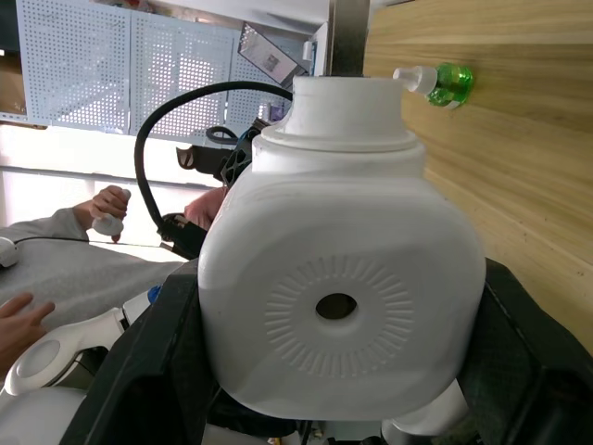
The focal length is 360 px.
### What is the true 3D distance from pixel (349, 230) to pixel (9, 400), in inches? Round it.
Approx. 14 inches.

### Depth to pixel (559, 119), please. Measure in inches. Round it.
Approx. 11 inches.

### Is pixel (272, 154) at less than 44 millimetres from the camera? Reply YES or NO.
NO.

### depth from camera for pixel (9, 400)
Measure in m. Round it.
Approx. 0.28 metres.

